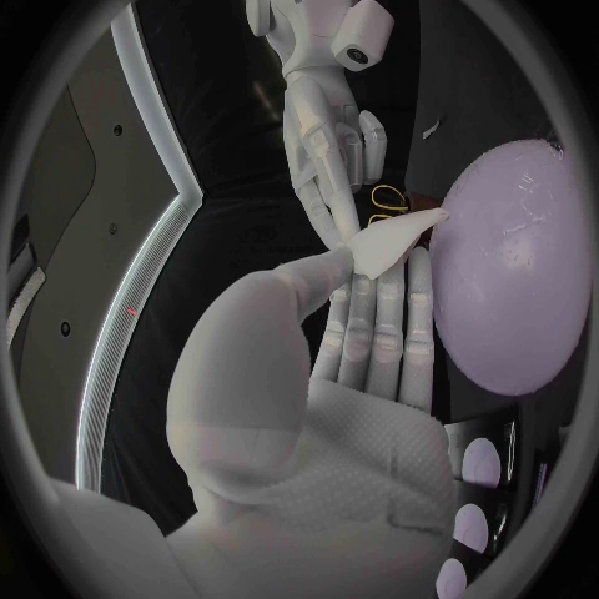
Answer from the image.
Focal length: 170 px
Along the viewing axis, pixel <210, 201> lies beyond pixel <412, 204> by 1135 millimetres.
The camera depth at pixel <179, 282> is 1032 millimetres.
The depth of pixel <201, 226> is 1245 millimetres.
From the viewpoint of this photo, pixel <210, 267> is 1001 millimetres away.
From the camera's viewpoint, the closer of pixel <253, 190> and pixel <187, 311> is pixel <187, 311>.
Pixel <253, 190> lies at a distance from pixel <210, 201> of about 531 millimetres.
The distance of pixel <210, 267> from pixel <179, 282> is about 299 millimetres.
